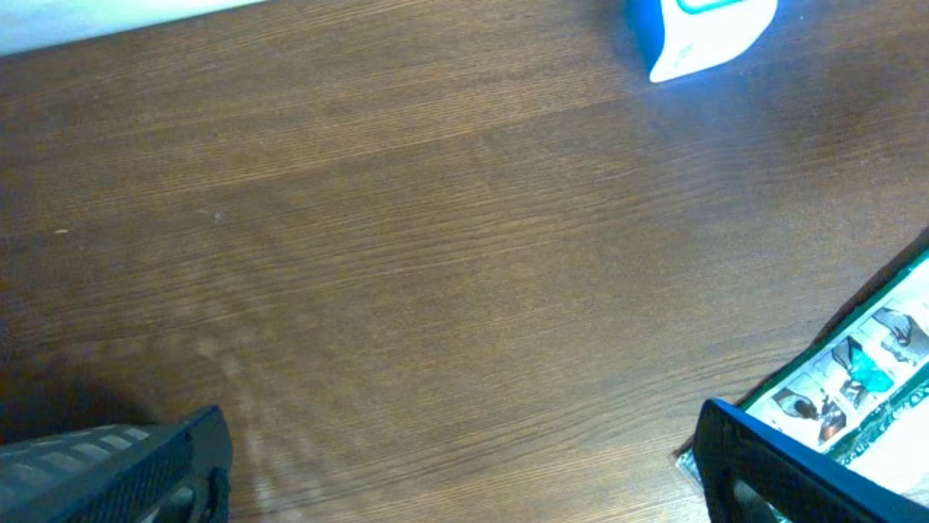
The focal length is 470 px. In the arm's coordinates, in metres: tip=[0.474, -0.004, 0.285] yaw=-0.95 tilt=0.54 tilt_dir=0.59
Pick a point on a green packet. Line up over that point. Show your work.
Green packet: pixel (839, 400)
Where the gripper would land: (456, 332)
Gap right in the image ≈ 0.316 m
Gap up in the image ≈ -0.053 m
Image right, in the arm's axes = (cos(yaw), sin(yaw)) = (cos(-0.95), sin(-0.95)) = (0.582, -0.813)
Image up, in the arm's axes = (-sin(yaw), cos(yaw)) = (0.813, 0.582)
Move = gap right × image right + gap up × image up = 0.316 × (0.582, -0.813) + (-0.053) × (0.813, 0.582) = (0.141, -0.288) m
Goal = tip + move = (0.474, -0.004) + (0.141, -0.288) = (0.615, -0.292) m
Distance to move = √(0.141² + (-0.288)²) = 0.321 m
Lined up before moving (within 0.02 m)? 0.321 ≥ 0.02, so no
